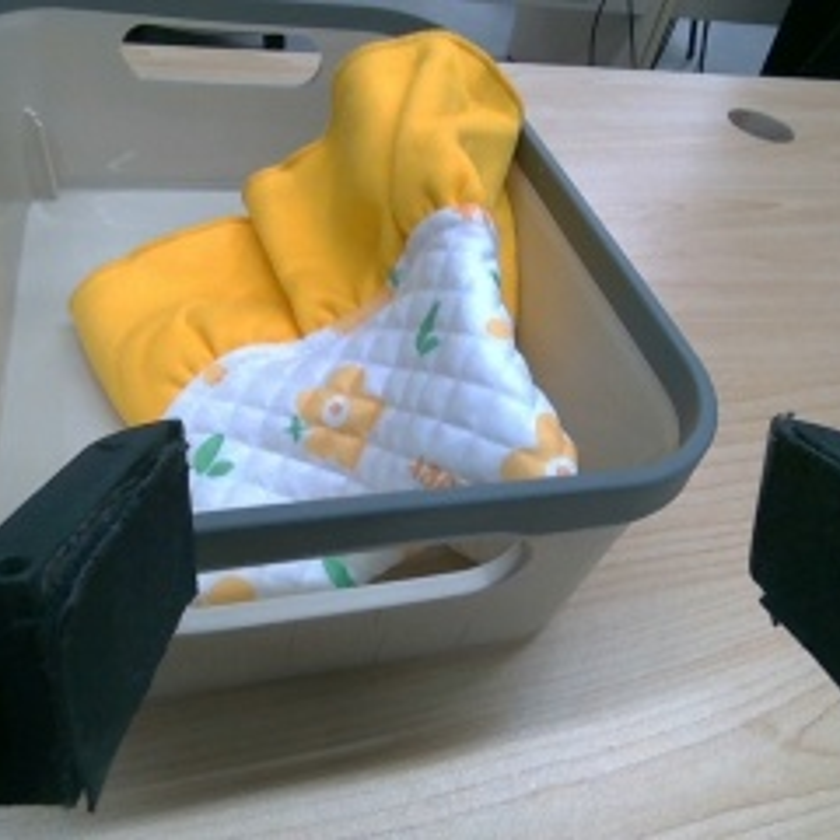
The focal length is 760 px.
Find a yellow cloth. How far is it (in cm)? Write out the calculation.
Position in the image: (250, 281)
Endpoints: (83, 284), (509, 159)
Size in pixels = sqrt((509 - 83)^2 + (284 - 159)^2) = 444 px
Physical size: about 15.3 cm
Depth = focal length * physical size / size in pixels = 760 * 15.3 / 444 = 26.2 cm
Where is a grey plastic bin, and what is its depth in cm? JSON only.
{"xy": [64, 155], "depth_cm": 33.0}
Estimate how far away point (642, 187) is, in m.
0.445
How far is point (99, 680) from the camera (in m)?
0.071
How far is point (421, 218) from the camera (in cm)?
21.7
